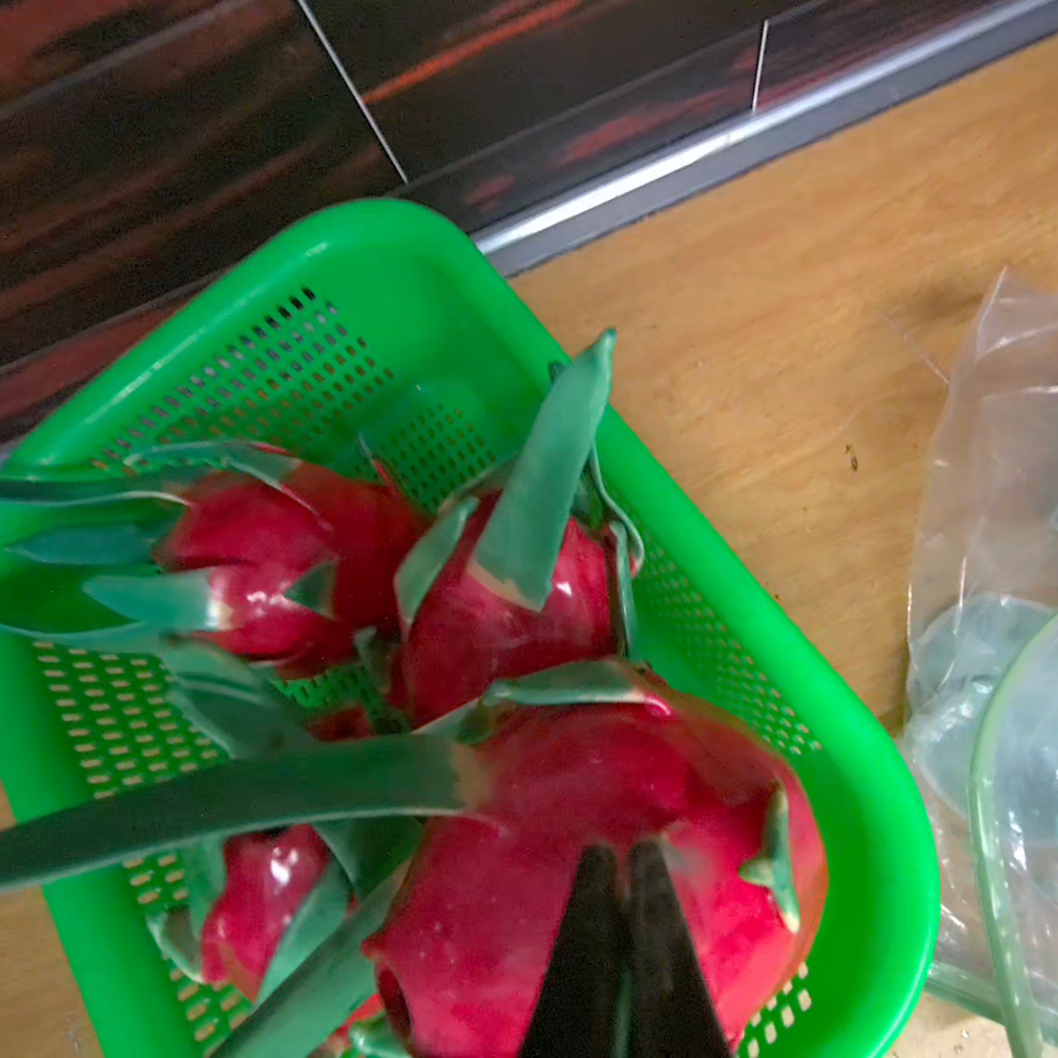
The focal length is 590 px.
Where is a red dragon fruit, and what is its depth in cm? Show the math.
Pixel: (286, 541)
Opposite edges: (157, 633), (212, 441)
Size in pixels = √((212 - 157)² + (633 - 441)²) = 200 px
Actual size ≈ 7.7 cm
Depth = focal length · actual size / size in pixels = 590 · 7.7 / 200 = 22.7 cm
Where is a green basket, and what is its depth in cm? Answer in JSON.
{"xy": [362, 328], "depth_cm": 29.0}
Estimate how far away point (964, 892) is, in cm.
25.9
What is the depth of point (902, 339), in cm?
32.4
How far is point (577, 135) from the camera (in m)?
0.343
